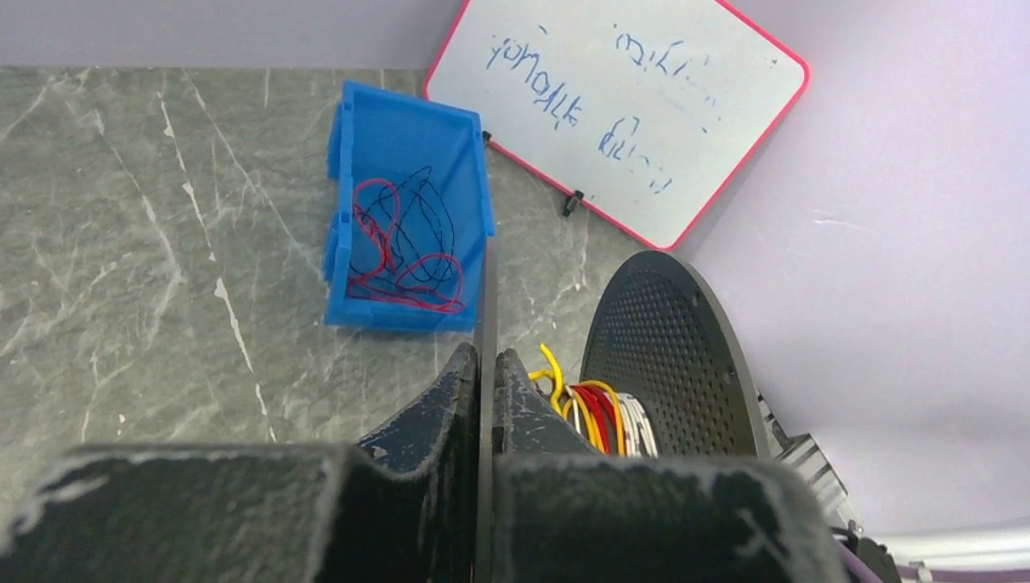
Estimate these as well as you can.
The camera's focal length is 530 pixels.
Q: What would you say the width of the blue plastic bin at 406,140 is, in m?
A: 0.152 metres
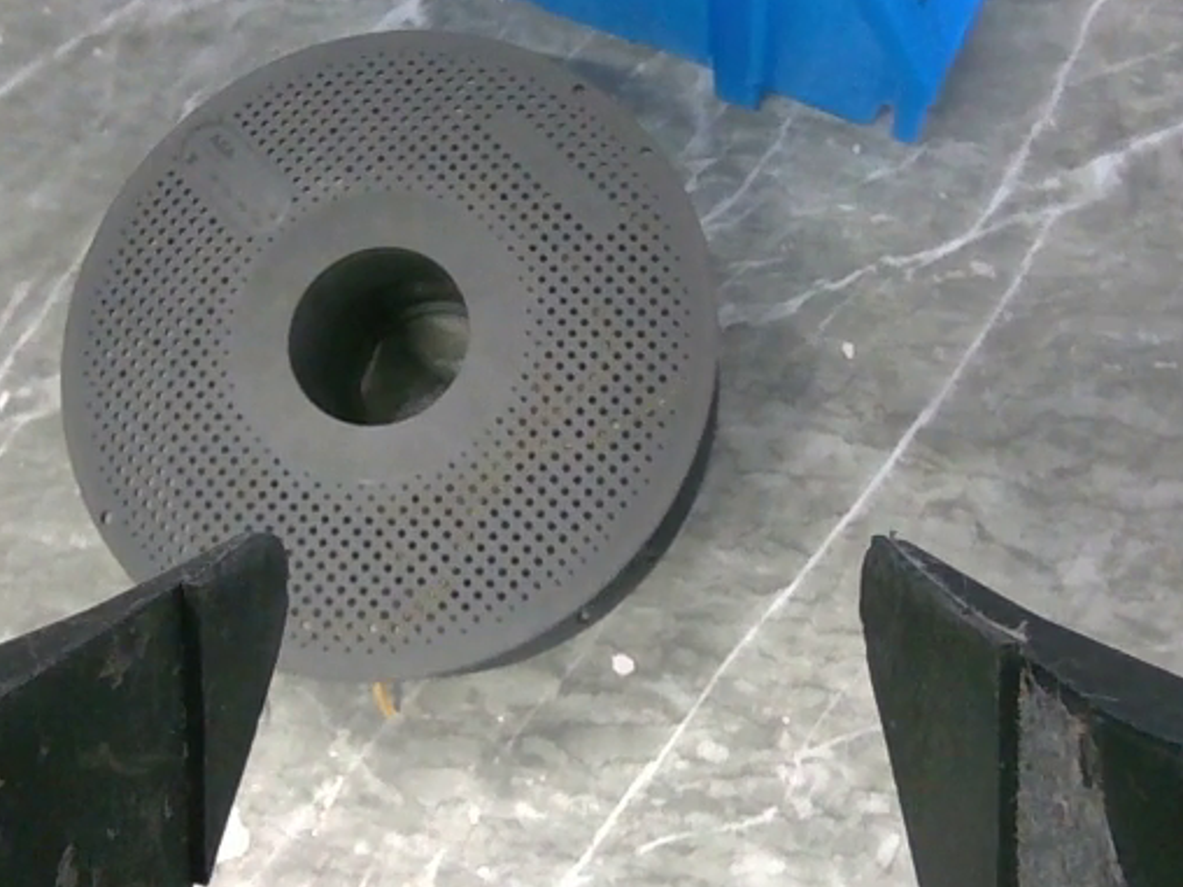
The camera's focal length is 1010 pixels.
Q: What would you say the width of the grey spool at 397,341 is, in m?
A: 0.198 metres
